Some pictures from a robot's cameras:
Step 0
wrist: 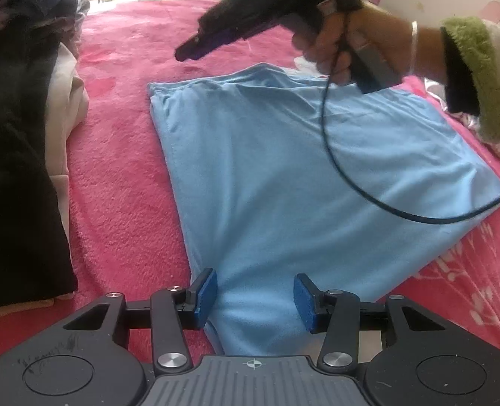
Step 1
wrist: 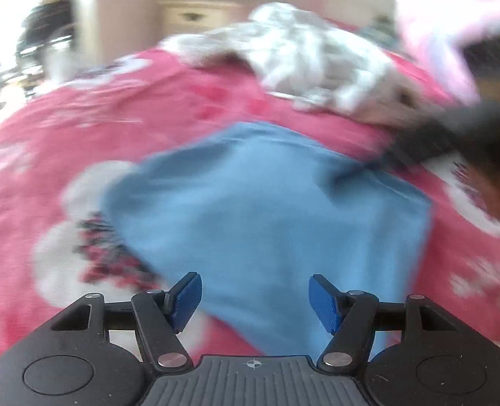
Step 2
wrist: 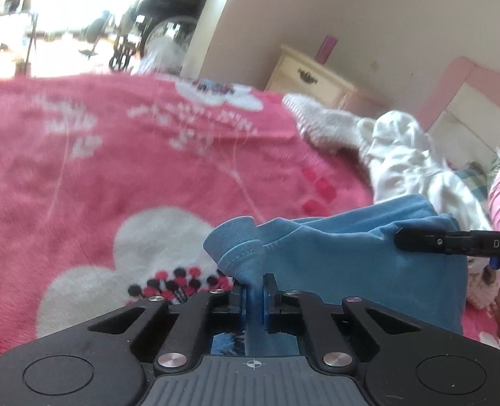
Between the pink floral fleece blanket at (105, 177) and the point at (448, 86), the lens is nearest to the pink floral fleece blanket at (105, 177).
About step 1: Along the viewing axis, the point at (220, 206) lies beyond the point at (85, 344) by 7.8 inches.
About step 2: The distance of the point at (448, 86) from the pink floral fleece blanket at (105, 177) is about 58.4 inches.
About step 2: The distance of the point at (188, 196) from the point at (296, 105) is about 14.1 inches.
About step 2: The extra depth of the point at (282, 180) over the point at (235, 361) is 13.0 inches.
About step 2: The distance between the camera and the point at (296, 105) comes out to 21.5 inches.
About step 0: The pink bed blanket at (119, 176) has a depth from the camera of 7.5 inches.
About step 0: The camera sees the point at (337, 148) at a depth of 10.2 inches.
